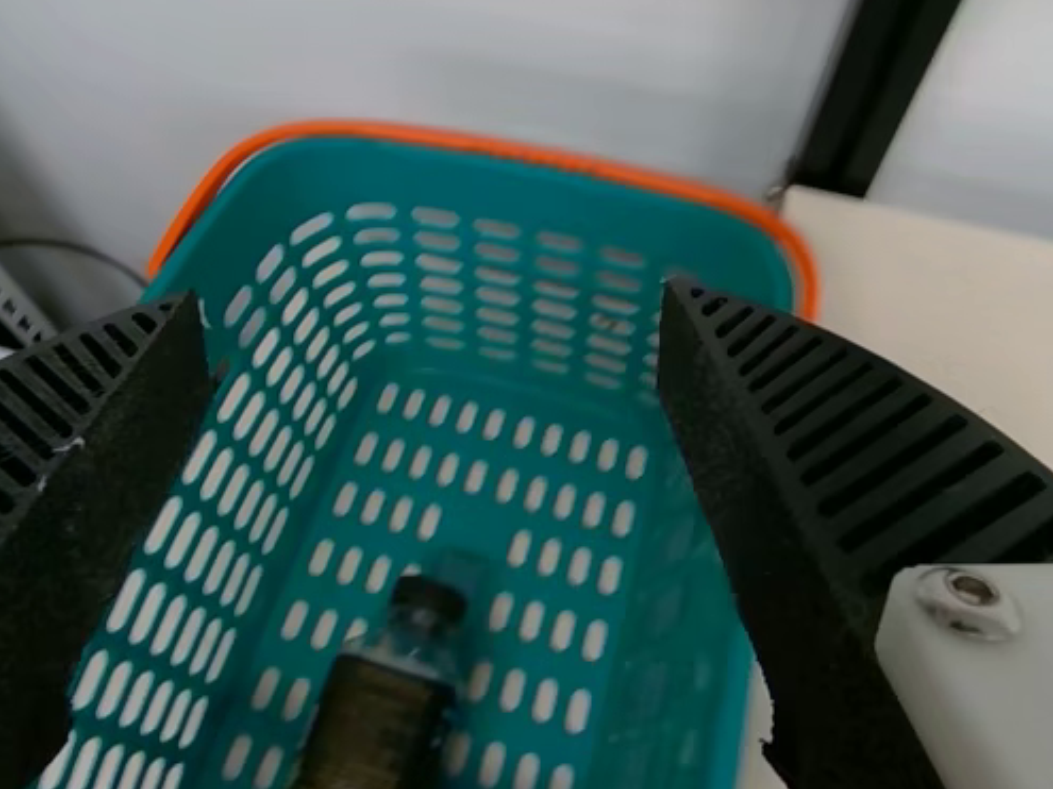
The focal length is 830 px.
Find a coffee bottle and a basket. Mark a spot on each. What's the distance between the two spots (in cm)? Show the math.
Coffee bottle: at (366, 734), depth ≈ 36.9 cm
Basket: at (447, 145), depth ≈ 43.0 cm
Offset across the image ≈ 27.7 cm
Depth offset = 43.0 − 36.9 = 6.1 cm
Distance = √(offset across the image² + depth offset²) = √(27.7² + 6.1²) = 28.4 cm
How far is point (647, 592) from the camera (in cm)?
42.4
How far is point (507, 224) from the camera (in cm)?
45.1
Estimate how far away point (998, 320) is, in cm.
40.7
